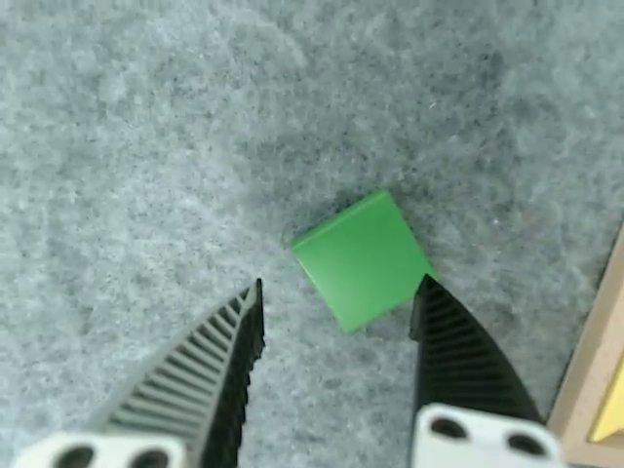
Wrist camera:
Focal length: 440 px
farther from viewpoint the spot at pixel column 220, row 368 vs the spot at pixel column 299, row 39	The spot at pixel column 299, row 39.
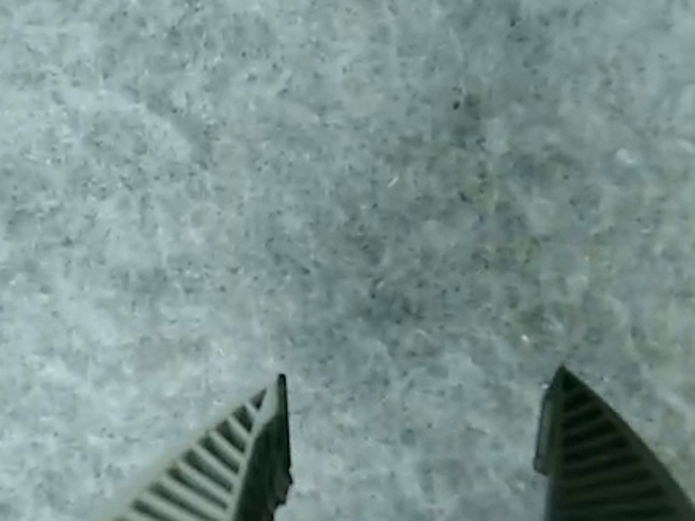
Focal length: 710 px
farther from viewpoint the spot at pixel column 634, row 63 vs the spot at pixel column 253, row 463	The spot at pixel column 634, row 63.
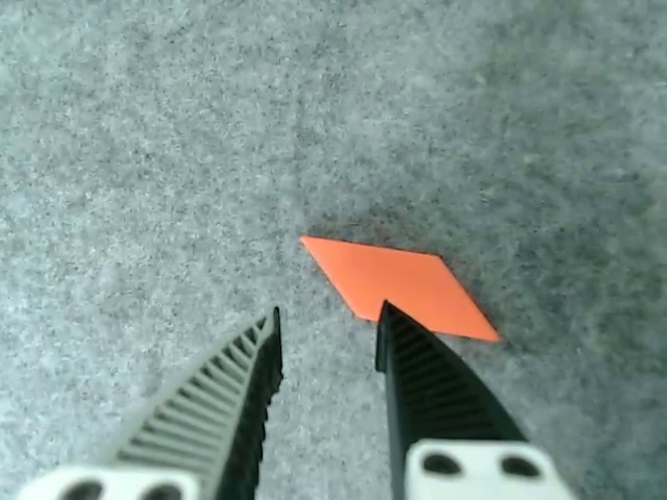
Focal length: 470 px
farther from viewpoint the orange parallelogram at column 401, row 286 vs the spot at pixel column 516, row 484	The orange parallelogram at column 401, row 286.
